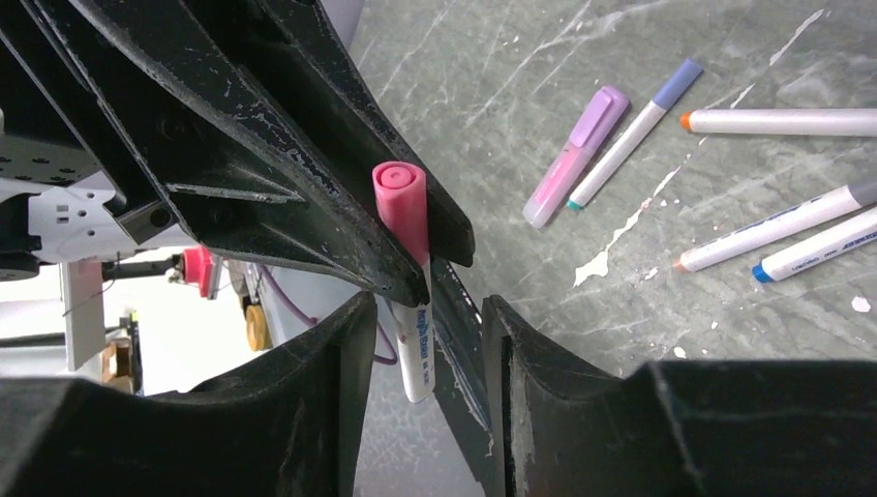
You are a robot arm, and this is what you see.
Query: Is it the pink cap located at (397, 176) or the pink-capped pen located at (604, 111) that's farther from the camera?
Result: the pink-capped pen
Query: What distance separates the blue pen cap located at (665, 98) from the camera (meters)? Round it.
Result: 0.28m
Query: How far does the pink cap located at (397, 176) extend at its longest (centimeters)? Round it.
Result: 2cm
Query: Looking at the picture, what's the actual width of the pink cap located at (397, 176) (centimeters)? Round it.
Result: 1cm
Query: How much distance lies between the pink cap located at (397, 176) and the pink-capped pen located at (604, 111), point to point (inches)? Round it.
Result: 10in
